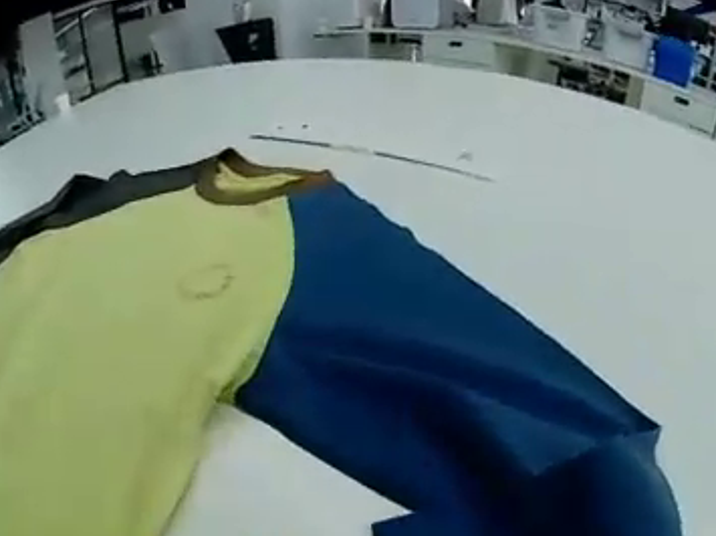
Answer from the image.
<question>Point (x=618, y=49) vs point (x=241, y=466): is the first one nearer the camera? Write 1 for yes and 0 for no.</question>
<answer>0</answer>
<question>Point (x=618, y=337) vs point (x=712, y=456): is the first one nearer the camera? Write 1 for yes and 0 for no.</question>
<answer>0</answer>
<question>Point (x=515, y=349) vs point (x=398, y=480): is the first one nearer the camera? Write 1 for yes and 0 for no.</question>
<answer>0</answer>
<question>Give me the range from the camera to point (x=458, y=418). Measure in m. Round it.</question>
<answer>0.16</answer>
